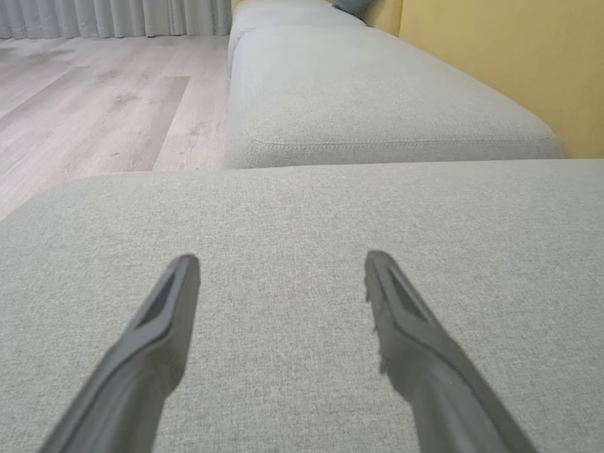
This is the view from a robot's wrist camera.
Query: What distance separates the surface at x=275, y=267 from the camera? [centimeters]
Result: 32.0 cm.
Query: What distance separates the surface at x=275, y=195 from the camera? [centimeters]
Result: 42.1 cm.
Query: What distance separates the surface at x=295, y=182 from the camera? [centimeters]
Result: 45.7 cm.
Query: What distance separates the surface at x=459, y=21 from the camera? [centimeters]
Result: 113.6 cm.
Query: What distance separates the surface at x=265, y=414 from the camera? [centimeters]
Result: 22.3 cm.
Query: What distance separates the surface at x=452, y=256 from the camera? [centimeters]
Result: 33.3 cm.
